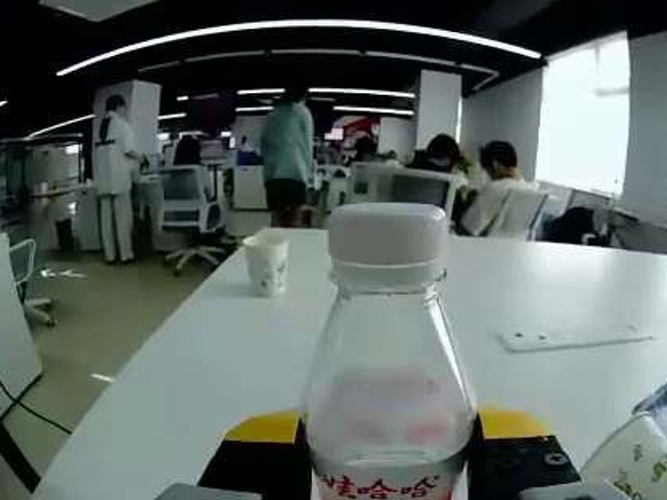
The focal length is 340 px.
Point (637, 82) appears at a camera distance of 1.87 meters.
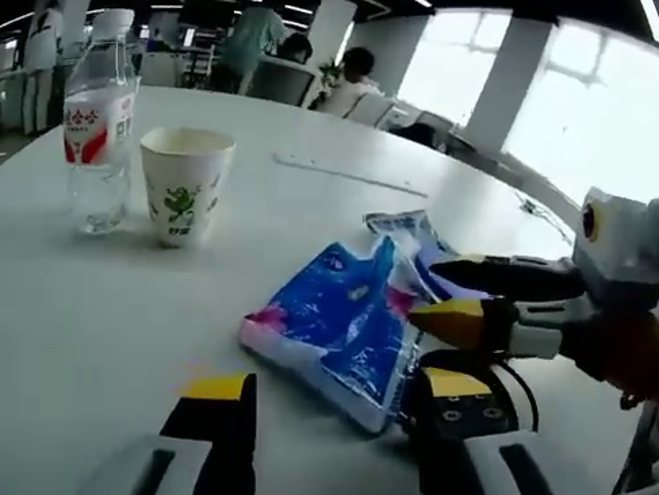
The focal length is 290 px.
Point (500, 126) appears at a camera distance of 2.35 meters.
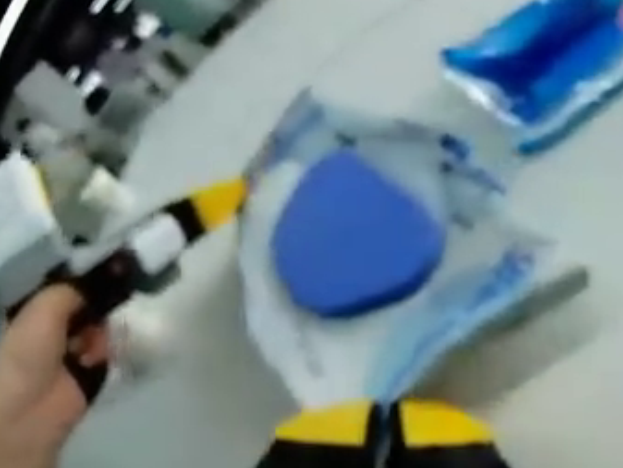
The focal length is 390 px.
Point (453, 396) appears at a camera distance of 0.13 meters.
